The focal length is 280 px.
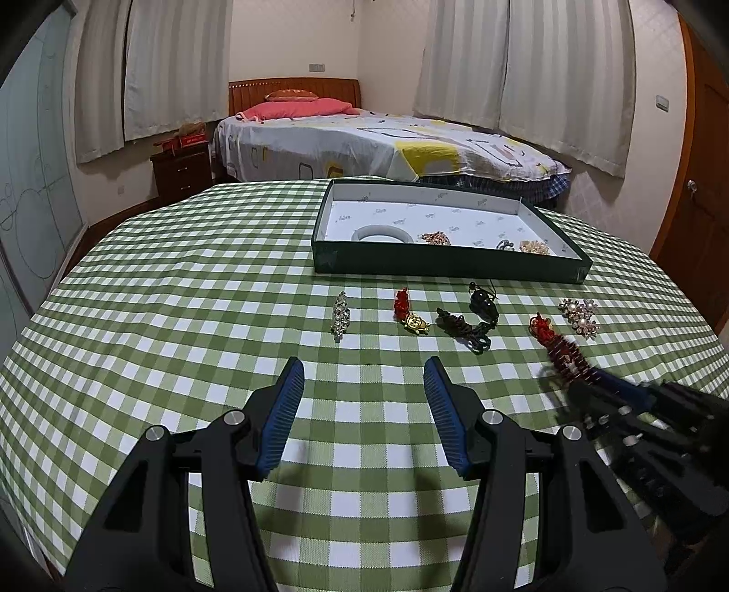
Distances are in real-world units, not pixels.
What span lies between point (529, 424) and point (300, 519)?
14.9 centimetres

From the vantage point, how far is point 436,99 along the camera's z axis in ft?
5.724

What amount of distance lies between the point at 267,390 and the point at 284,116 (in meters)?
2.144

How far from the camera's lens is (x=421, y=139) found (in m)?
0.685

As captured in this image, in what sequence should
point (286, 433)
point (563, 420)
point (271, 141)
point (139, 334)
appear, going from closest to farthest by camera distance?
1. point (286, 433)
2. point (563, 420)
3. point (139, 334)
4. point (271, 141)

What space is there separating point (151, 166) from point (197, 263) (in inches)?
90.41

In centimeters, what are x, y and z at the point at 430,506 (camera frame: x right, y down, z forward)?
(3.4, 10.9, 11.1)

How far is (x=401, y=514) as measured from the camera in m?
0.108

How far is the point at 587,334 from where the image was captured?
0.210 meters

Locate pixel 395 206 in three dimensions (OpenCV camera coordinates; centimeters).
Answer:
(4.7, -13.5, 41.4)

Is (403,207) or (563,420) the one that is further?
(403,207)

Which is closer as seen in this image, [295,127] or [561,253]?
[561,253]

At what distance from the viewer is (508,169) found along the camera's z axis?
0.876 meters

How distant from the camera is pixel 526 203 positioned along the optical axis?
403 mm

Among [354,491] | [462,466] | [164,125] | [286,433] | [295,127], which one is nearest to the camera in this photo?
[462,466]

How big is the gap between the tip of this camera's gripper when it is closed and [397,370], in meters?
0.060

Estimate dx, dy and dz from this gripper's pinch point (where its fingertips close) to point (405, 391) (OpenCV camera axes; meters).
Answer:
(0.026, 0.027, 0.040)

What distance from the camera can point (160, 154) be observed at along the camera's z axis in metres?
1.400

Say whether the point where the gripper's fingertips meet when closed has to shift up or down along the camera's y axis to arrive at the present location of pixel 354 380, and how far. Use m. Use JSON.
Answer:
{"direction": "down", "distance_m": 0.021}

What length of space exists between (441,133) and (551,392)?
1.159 meters

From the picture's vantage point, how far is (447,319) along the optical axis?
0.694 feet

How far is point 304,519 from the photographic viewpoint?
0.339 feet

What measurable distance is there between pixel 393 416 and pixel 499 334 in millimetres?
116

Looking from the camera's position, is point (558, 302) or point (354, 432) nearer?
point (354, 432)

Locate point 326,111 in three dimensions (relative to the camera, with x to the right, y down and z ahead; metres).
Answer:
(-0.299, -1.424, 1.845)

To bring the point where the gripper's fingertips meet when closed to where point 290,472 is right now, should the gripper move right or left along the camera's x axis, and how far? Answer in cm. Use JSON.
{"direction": "left", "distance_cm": 4.0}

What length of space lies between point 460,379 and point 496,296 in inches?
4.41
